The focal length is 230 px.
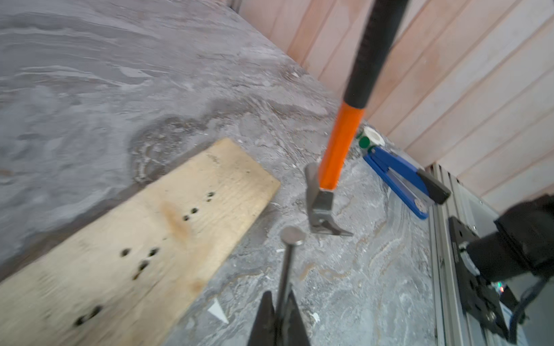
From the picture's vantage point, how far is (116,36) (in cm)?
32.0

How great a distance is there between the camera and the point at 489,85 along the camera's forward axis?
49.8 centimetres

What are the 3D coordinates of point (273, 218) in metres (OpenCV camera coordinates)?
(-0.004, 0.048, 0.259)

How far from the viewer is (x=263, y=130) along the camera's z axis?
0.350 meters

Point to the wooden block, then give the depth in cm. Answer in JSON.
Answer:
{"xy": [118, 261], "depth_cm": 13.7}

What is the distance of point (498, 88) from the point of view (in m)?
0.493

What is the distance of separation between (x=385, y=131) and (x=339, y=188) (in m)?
0.372

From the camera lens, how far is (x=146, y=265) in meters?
0.143

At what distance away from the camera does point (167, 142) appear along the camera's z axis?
254mm

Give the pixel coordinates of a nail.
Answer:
[288, 261]

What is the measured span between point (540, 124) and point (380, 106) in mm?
323

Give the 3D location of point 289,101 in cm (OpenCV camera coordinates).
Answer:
(2.4, -13.0, 44.2)

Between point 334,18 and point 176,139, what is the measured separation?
0.519m

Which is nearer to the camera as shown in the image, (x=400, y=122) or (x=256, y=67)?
(x=256, y=67)

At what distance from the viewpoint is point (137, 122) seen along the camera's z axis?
0.826ft

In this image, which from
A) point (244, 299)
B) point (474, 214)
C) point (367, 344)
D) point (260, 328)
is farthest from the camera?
point (474, 214)

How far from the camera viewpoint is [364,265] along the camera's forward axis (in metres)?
0.279

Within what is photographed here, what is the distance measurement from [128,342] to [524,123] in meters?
0.759

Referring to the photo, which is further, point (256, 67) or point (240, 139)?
point (256, 67)
